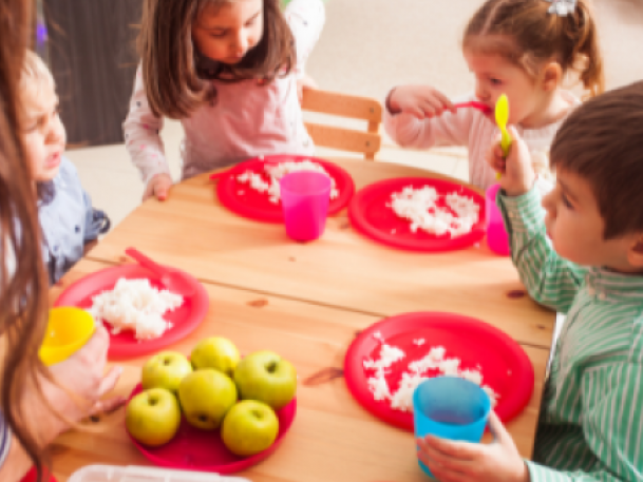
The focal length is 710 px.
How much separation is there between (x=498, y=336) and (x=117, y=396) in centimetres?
59

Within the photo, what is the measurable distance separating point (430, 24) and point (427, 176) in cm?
360

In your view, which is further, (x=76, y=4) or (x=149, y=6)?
(x=76, y=4)

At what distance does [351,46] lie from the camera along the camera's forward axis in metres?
4.55

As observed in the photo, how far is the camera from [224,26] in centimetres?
160

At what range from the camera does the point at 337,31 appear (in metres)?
4.78

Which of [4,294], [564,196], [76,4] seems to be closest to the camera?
[4,294]

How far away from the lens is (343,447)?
0.94 meters

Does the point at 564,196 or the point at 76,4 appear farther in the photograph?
the point at 76,4

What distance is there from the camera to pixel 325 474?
0.91m

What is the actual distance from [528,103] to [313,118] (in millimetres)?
2139

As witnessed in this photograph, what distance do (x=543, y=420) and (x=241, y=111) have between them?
116 centimetres

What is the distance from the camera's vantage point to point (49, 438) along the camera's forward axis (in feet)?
2.84

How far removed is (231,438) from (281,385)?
95 millimetres

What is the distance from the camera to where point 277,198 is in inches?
60.0

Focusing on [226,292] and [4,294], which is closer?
[4,294]

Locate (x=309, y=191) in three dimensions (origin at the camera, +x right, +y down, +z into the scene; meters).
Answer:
(-0.02, -0.10, 1.44)

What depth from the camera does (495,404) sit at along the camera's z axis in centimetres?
101

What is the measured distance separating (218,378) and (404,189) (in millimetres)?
765

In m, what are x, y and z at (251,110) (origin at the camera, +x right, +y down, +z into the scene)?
(-0.19, -0.35, 1.90)

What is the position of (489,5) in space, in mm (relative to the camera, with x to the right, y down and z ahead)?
(374, -525, 1566)

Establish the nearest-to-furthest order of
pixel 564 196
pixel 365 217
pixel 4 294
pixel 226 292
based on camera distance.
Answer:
pixel 4 294
pixel 564 196
pixel 226 292
pixel 365 217

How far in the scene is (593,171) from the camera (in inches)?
37.8
